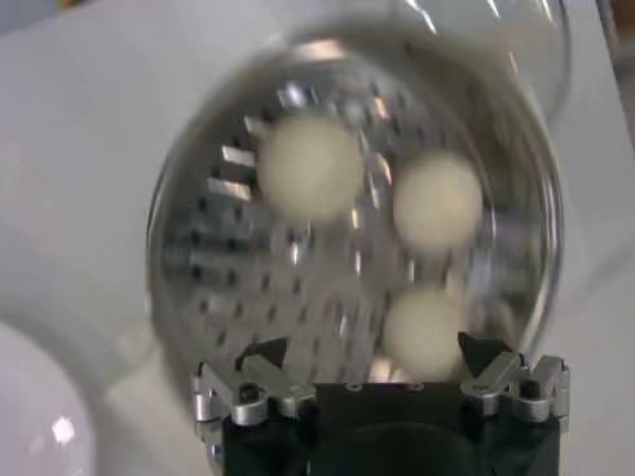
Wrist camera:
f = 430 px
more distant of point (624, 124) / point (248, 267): Point (624, 124)
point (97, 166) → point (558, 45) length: 0.601 meters
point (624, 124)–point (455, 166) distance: 0.502 meters
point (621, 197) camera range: 0.645 meters
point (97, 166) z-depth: 0.414 meters
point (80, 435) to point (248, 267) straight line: 0.254 meters
